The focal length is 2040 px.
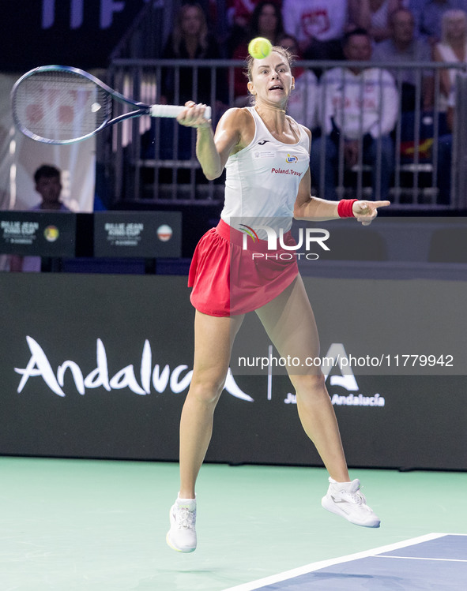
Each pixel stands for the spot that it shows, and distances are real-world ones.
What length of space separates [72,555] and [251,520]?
1519 millimetres

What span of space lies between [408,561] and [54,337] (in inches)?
183

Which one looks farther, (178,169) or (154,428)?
(178,169)

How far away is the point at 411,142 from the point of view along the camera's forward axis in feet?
54.1

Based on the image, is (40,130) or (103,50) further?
(103,50)

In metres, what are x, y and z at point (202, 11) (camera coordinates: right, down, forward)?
(-0.26, -2.40, 17.17)

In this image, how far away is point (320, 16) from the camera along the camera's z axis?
57.5 ft

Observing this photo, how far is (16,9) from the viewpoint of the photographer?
17.5 m

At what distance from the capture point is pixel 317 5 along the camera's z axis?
57.9 ft

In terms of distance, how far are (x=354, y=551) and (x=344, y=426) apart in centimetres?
346

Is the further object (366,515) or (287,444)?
(287,444)

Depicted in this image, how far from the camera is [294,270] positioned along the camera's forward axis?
24.4 ft

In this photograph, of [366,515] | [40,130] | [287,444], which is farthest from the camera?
[287,444]

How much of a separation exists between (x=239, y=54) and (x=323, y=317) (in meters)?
6.42

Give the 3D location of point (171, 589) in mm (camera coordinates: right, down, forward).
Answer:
(-203, 973, 6727)

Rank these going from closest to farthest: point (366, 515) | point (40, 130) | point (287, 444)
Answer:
point (366, 515) → point (40, 130) → point (287, 444)

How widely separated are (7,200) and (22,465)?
6.15 meters

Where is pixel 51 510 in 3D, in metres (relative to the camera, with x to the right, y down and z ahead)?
(-0.83, 0.98, 9.32)

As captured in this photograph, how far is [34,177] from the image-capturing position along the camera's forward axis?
16.6m

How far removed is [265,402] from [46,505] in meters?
2.19

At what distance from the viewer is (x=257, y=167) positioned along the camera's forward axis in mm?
7242

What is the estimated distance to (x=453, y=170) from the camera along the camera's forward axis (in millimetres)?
15664

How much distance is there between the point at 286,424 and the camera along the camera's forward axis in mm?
11352
